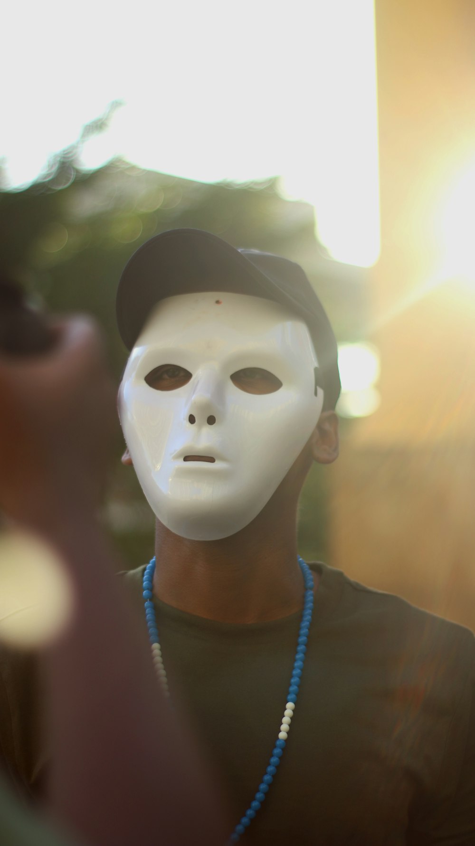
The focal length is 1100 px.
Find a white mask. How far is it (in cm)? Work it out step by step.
Location: (218, 408)
Endpoints: (190, 538), (240, 294)
Size in the image = √((240 − 190)² + (538 − 294)²) = 249 px
Actual size ≈ 21.4 cm
Depth = focal length × actual size ÷ size in the image = 1100 × 21.4 ÷ 249 = 94.5 cm
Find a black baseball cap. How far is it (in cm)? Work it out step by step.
Location: (221, 273)
Endpoints: (129, 260), (327, 320)
Size in the image = √((327 − 129)² + (320 − 260)²) = 207 px
Actual size ≈ 18.6 cm
Depth = focal length × actual size ÷ size in the image = 1100 × 18.6 ÷ 207 = 98.8 cm
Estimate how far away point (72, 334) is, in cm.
75.3
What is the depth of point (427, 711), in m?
0.941
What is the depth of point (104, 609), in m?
0.787
